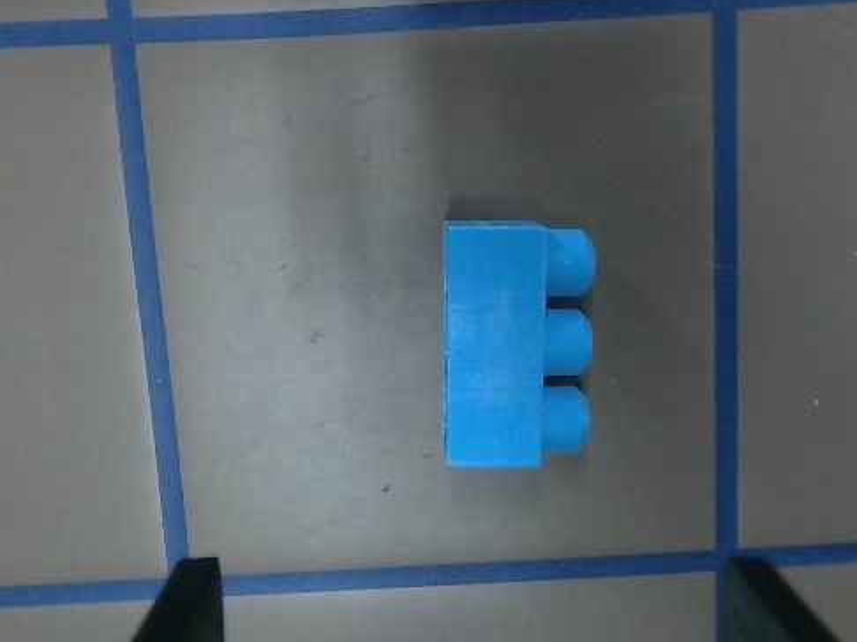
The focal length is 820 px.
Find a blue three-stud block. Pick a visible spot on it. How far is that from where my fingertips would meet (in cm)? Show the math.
Where the fingertips would meet: pixel (477, 571), depth ≈ 16.0 cm
Blue three-stud block: pixel (508, 341), depth ≈ 31.4 cm
Ahead = object depth - fingertip depth = 31.4 - 16.0 = 15.4 cm
Right of the fingertips ≈ 2.4 cm
Down from the fingertips ≈ -3.3 cm
Distance = √(ahead² + right² + down²) = √(15.4² + 2.4² + (-3.3)²) = 15.9 cm
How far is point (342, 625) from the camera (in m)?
0.366
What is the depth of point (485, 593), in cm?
36.4
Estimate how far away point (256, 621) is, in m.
0.365
